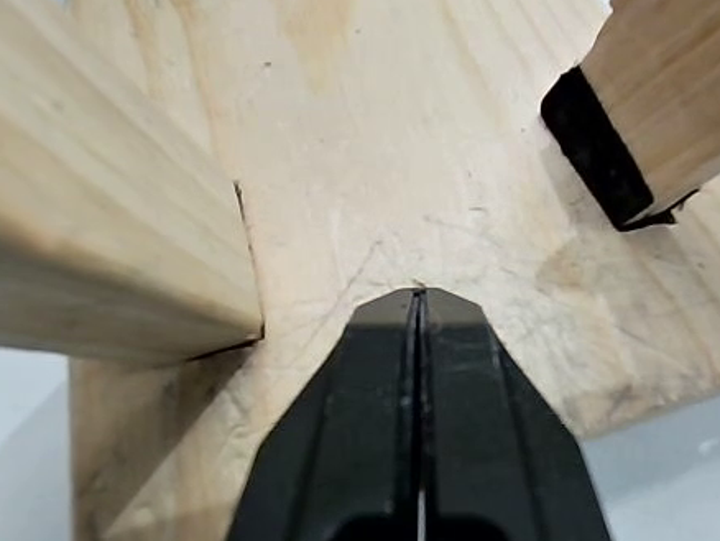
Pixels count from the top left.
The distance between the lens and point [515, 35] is 0.136m.
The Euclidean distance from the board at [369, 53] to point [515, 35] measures 0.041m.
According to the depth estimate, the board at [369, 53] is 0.136m from the camera.
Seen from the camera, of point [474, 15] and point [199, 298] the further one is point [474, 15].
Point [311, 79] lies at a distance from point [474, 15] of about 0.051m.
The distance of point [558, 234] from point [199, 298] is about 0.075m.
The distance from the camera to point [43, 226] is 0.054m.
